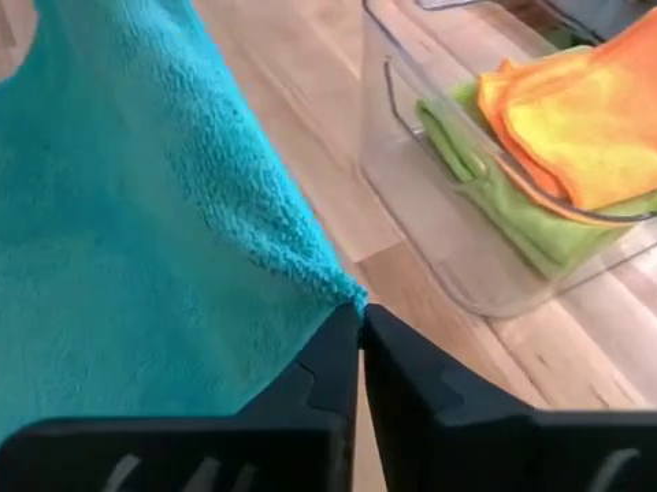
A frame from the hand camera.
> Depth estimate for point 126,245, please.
Its depth is about 237 mm.
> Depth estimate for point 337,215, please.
Its depth is about 268 mm.
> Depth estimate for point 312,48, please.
Its depth is about 358 mm.
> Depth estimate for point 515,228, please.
Its depth is about 258 mm.
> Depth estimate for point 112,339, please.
Its depth is about 212 mm.
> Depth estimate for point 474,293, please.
Its depth is about 246 mm.
